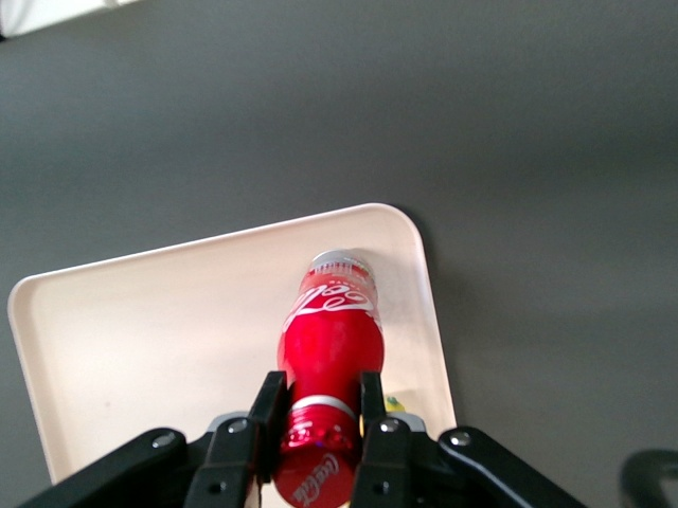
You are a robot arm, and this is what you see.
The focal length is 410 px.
> Judging from the image, how far is the point at 5,313 from the point at 314,115 in cm? Roughly is fine. Digits only.
33
> i need the depth for the point at 5,313
Report lengths in cm. Roughly is fine. Digits only.
37
> I want to know how far the point at 327,124 is from the camera. Report lengths in cm. Roughly is fine. Digits only.
30
> The point at 486,465 is how far from the camera in cm? Roughly is fine. Digits only.
9
> Is the point at 107,235 nearer to the point the photo was taken from than the point at 309,280?
No
> How far from the camera would you say the point at 291,258 is in cm? Roughly is fine. Digits only.
31
> What's the distance from my viewpoint to the point at 314,115 in cm? Roughly is fine. Digits only.
30
